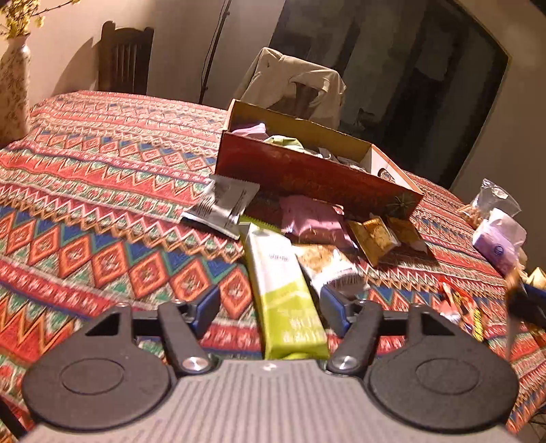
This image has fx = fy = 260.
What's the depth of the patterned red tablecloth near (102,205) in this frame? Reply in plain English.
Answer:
Approximately 224 millimetres.
